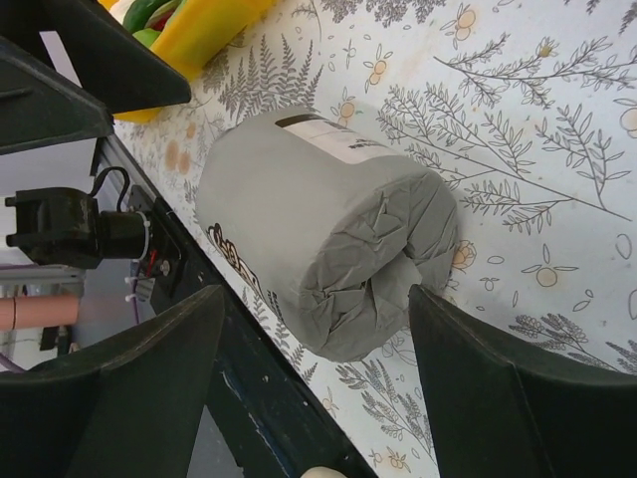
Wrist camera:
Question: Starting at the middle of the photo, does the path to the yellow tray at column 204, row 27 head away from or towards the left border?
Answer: towards

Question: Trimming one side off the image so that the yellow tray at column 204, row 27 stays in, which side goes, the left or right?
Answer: right

